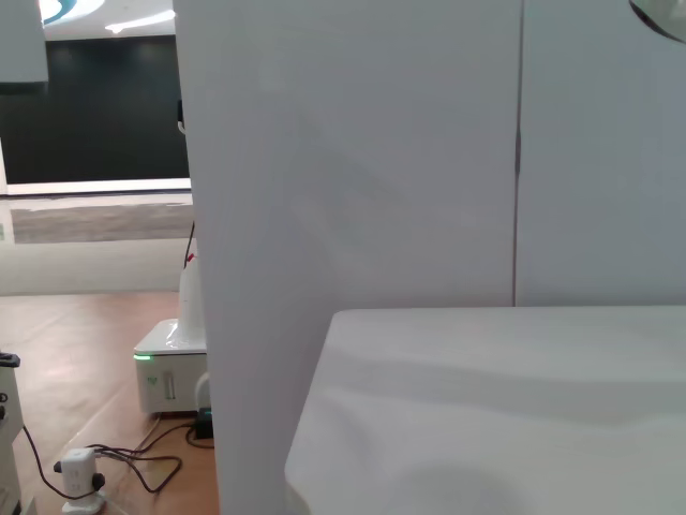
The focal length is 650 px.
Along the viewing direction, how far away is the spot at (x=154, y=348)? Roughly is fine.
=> Measured from the camera, the spot at (x=154, y=348) is 1.8 meters away.
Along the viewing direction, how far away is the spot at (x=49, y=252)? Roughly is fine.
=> Measured from the camera, the spot at (x=49, y=252) is 3.7 meters away.
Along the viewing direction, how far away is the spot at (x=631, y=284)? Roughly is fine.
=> Measured from the camera, the spot at (x=631, y=284) is 0.8 meters away.
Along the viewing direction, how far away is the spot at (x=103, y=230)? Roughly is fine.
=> Measured from the camera, the spot at (x=103, y=230) is 4.1 meters away.
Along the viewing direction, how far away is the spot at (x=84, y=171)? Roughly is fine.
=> Measured from the camera, the spot at (x=84, y=171) is 4.7 meters away.
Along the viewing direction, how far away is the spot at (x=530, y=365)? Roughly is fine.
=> Measured from the camera, the spot at (x=530, y=365) is 0.6 meters away.
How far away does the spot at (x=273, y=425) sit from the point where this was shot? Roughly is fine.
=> Along the camera's viewing axis, the spot at (x=273, y=425) is 0.8 meters out.
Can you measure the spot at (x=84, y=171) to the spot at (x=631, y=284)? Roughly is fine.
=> In the real scene, the spot at (x=84, y=171) and the spot at (x=631, y=284) are separated by 4.6 meters, point to point.
